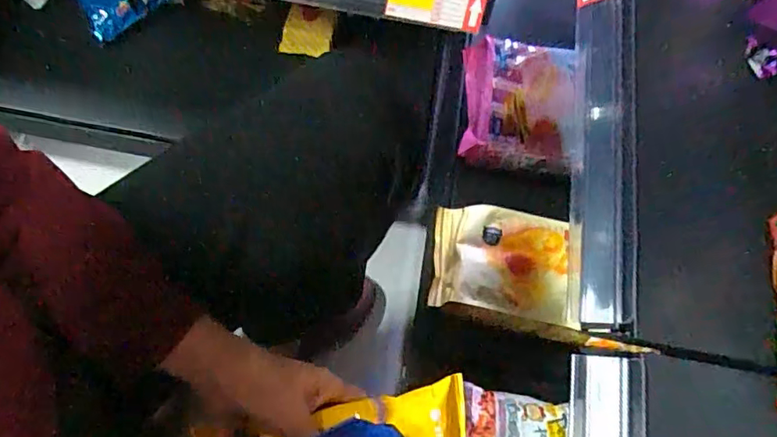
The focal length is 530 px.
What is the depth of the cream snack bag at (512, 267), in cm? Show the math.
Edge pixels: (432, 267), (571, 267)
Real span ~ 17.9 cm
Span in the image = 571 - 432 = 139 px
Depth = focal length * real span / span in the image = 530 * 17.9 / 139 = 68.3 cm
